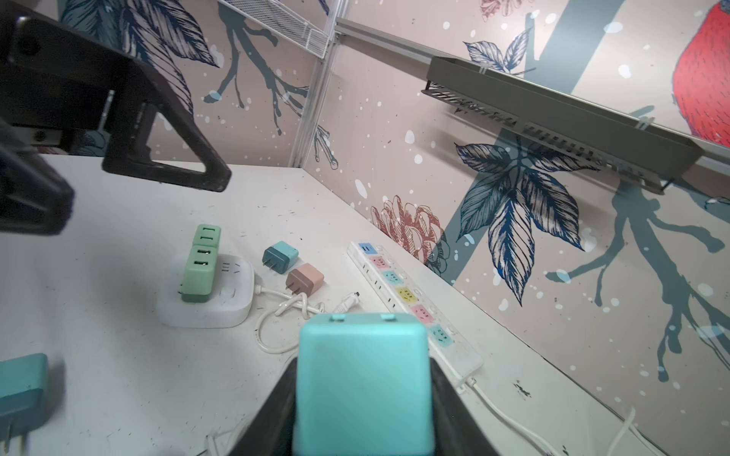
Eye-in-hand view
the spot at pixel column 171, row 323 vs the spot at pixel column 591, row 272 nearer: the spot at pixel column 171, row 323
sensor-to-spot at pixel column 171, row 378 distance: 24.4cm
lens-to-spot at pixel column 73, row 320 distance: 25.1cm
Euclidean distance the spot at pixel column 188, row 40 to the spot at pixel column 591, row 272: 94.5cm
